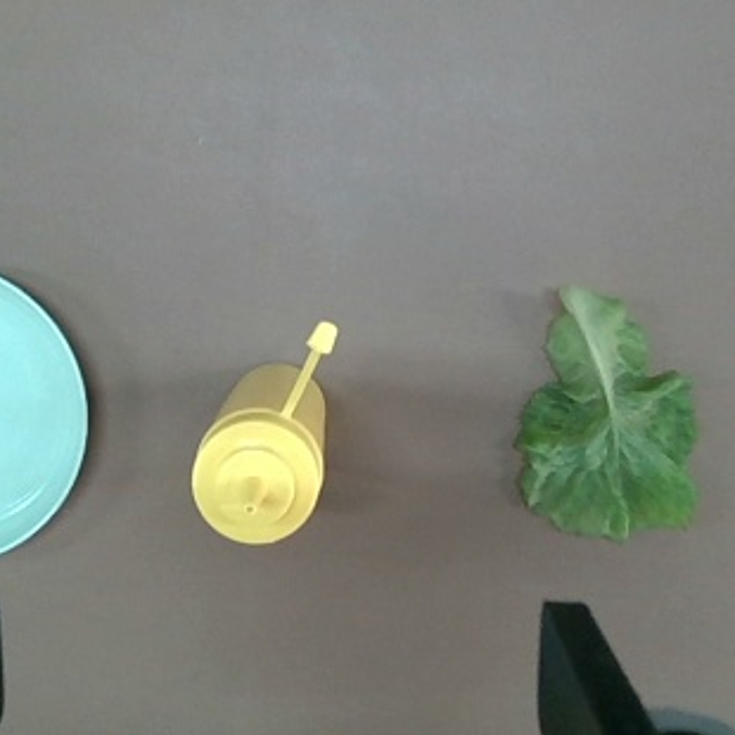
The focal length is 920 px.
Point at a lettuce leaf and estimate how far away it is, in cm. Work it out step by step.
Location: (605, 439)
Endpoints: (605, 297), (605, 534)
Apparent span = 534 − 297 = 237 px
True span ≈ 15.2 cm
Depth = focal length × true span / apparent span = 920 × 15.2 / 237 = 59.0 cm
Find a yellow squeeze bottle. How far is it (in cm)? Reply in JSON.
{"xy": [257, 475], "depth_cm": 43.1}
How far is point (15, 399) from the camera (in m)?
0.59
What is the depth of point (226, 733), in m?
0.62
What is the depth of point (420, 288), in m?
0.59
